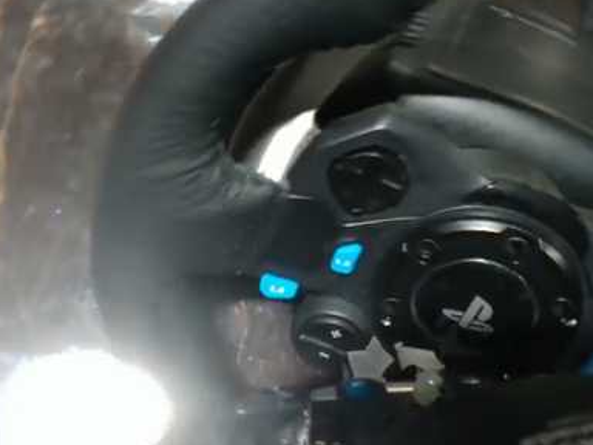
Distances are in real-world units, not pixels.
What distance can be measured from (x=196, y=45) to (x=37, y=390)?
25.0 centimetres

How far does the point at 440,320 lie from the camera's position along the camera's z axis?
249 mm

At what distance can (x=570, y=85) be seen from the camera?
0.307 metres

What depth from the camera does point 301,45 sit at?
0.655ft

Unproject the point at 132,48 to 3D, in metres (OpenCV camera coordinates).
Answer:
(-0.102, -0.108, 0.428)

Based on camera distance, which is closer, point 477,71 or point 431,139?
point 431,139

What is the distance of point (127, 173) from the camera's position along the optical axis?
0.739 ft

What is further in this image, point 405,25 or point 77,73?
point 77,73

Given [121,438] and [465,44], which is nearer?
[465,44]

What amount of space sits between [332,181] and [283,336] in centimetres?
18.8

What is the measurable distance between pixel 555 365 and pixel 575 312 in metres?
0.023

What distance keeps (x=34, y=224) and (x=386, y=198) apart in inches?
9.57

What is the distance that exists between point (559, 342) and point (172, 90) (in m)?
0.156

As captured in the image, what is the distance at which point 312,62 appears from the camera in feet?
0.926

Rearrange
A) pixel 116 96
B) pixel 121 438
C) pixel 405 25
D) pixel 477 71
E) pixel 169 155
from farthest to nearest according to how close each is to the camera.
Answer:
pixel 116 96 > pixel 121 438 > pixel 477 71 > pixel 169 155 > pixel 405 25

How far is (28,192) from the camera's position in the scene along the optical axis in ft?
1.311

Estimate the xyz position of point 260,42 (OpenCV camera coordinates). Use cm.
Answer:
(-1.0, -5.1, 19.8)

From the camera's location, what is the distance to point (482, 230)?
0.761 ft

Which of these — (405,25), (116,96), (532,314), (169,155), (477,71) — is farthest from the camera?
(116,96)

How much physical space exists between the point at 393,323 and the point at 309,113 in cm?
8.4

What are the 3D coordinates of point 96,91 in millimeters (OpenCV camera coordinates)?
(-121, -79, 419)

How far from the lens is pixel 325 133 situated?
229 millimetres

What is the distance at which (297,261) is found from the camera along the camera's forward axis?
0.250 m
